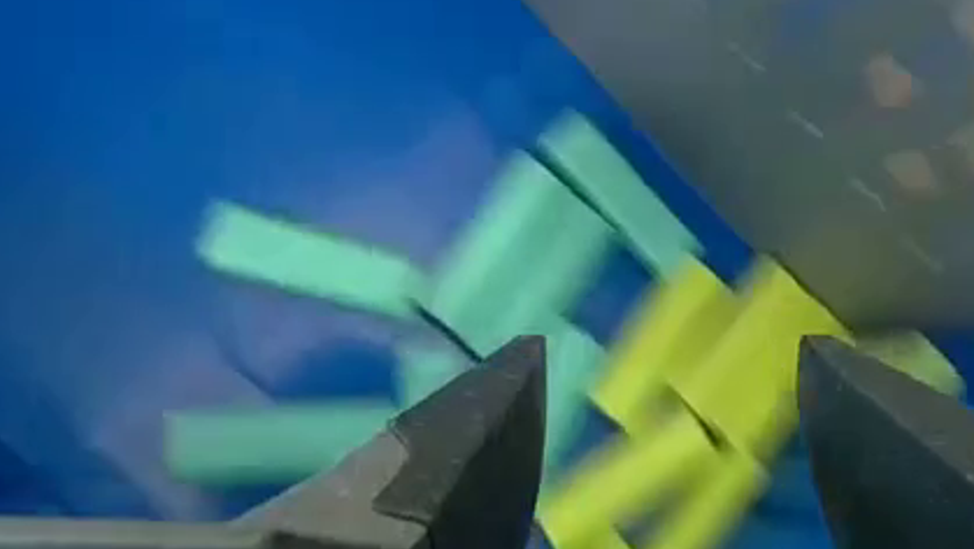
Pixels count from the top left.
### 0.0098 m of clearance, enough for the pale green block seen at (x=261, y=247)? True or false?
false

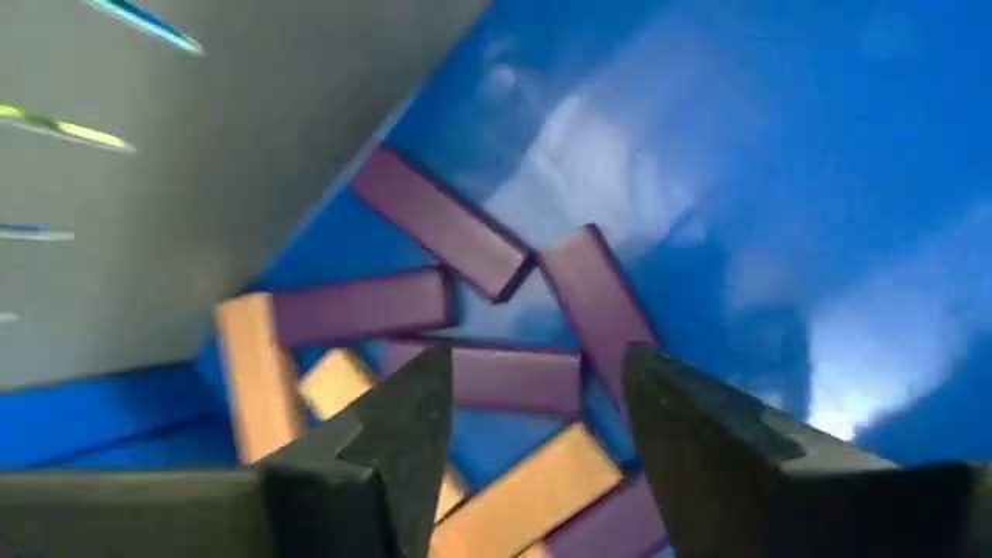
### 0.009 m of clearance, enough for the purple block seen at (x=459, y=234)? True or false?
false

